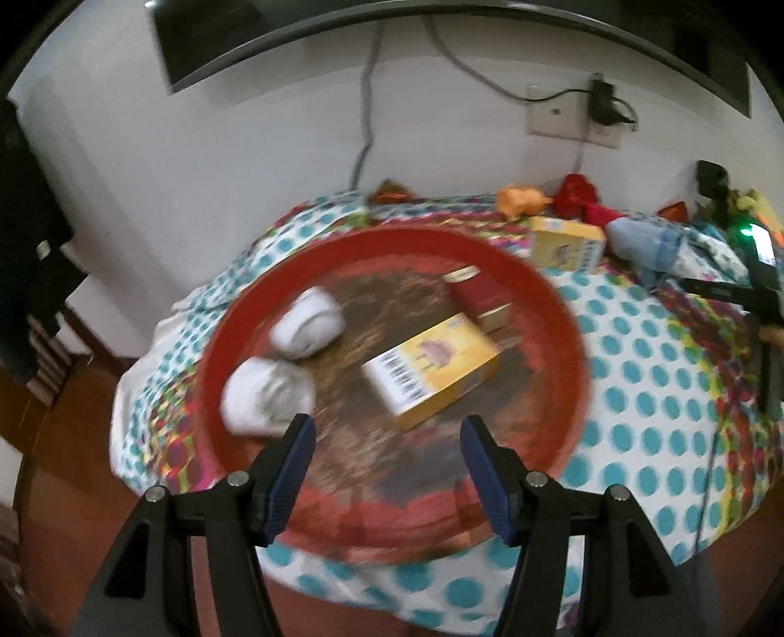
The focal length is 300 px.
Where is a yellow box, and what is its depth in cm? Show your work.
Pixel: (423, 375)
Edges: (414, 336), (456, 400)
Size in pixels = √((456 − 414)² + (400 − 336)²) = 77 px
True size ≈ 5.8 cm
Distance from the camera = focal length × true size ÷ size in pixels = 300 × 5.8 ÷ 77 = 22.6 cm
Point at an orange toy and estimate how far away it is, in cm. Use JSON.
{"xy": [515, 202], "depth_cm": 35.7}
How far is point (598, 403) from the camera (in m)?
0.20
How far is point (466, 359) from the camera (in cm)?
21.2
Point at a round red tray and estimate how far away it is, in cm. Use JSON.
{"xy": [385, 494], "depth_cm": 18.5}
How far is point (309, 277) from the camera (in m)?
0.34
